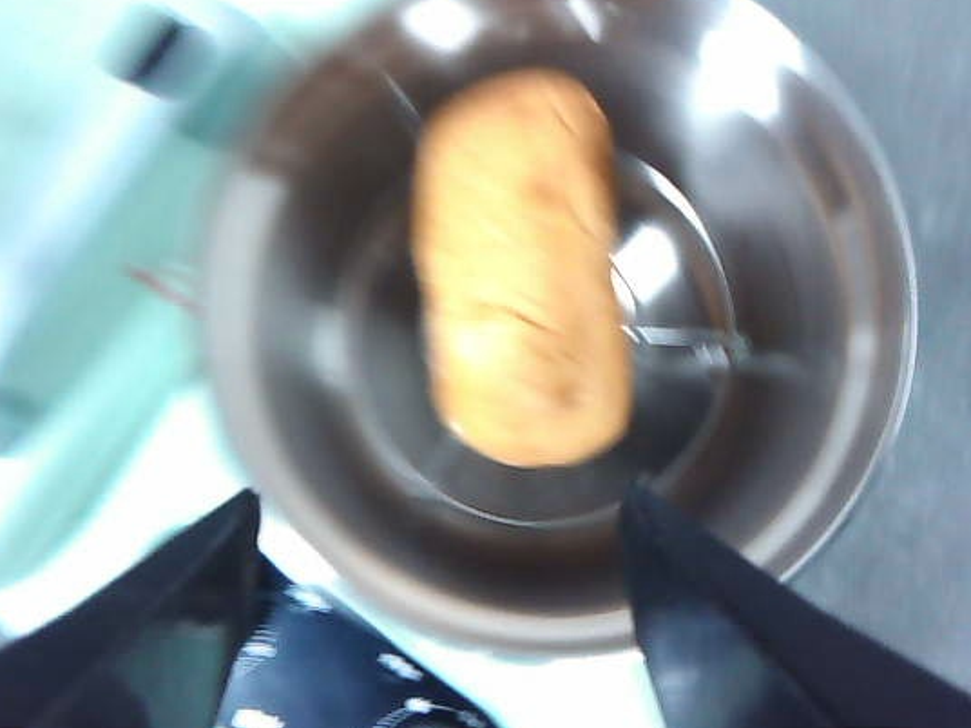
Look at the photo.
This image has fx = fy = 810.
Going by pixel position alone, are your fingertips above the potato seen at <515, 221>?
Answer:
no
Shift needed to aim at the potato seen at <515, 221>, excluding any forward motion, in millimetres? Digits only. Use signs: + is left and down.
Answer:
(-17, -26)
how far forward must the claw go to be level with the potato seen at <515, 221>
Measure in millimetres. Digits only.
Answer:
75
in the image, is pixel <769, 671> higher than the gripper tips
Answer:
no
